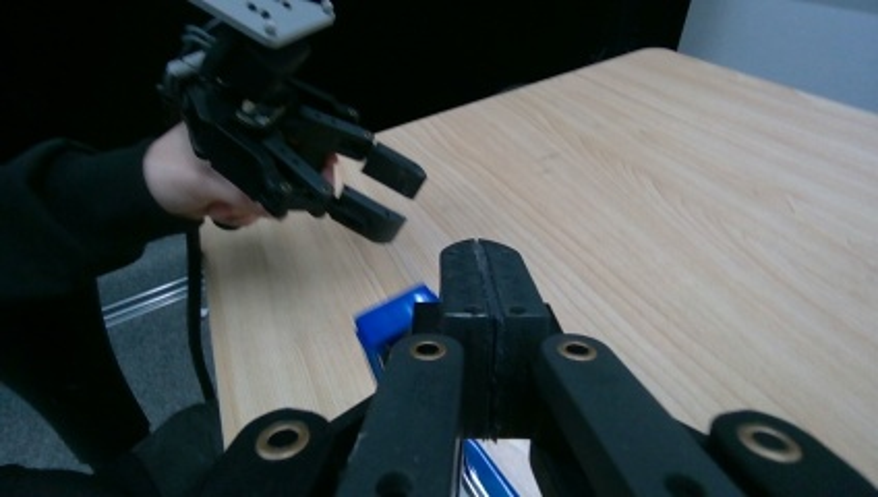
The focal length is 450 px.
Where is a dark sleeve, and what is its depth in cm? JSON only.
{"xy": [83, 216], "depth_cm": 27.5}
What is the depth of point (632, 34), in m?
0.95
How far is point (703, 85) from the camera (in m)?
0.50
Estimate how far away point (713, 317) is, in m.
0.27
